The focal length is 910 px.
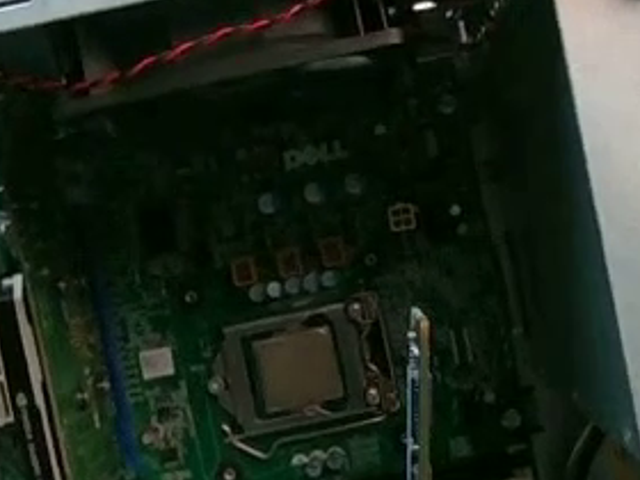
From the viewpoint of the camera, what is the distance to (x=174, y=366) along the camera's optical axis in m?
0.373

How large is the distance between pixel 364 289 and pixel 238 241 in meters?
0.055

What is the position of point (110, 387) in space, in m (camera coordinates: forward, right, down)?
(0.363, -0.083, 0.059)

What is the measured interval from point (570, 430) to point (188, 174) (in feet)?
0.625

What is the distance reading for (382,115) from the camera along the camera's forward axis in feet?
1.207

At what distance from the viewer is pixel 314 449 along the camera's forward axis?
37.1cm

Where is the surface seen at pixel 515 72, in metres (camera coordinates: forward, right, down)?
(0.295, 0.064, -0.055)

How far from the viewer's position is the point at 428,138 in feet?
1.202

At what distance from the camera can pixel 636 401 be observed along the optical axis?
22.5cm

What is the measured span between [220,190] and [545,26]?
0.558ft

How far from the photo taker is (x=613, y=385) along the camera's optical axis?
243 mm

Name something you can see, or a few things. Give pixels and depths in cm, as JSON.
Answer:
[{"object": "motherboard", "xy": [184, 225], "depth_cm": 37.3}]

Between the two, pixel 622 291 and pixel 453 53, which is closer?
pixel 622 291

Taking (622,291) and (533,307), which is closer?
(622,291)

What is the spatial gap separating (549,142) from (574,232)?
2.7 centimetres

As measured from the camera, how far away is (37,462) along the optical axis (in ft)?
0.999

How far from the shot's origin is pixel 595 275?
24.1 cm
